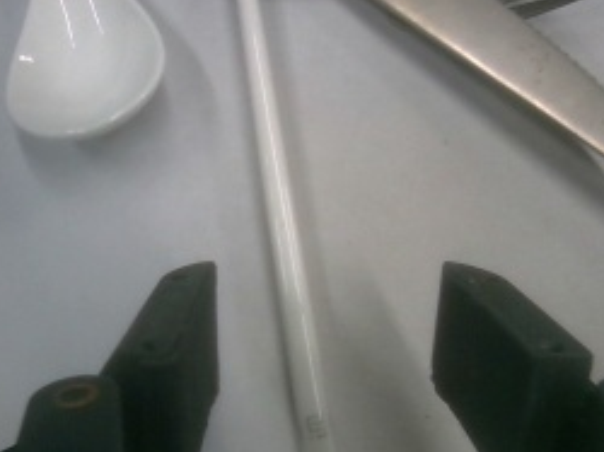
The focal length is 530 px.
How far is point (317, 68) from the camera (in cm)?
14.8
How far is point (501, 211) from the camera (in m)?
0.14
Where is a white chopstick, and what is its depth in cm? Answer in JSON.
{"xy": [308, 378], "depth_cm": 12.8}
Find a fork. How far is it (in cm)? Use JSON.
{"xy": [530, 3], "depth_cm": 14.7}
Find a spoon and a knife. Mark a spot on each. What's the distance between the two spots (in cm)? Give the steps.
Spoon: at (90, 54), depth ≈ 14.0 cm
Knife: at (445, 6), depth ≈ 14.1 cm
Offset across the image ≈ 9.6 cm
Depth offset = 14.1 - 14.0 = 0.1 cm
Distance = sqrt(offset across the image^2 + depth offset^2) = sqrt(9.6^2 + 0.1^2) = 9.6 cm
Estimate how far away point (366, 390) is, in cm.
12.6
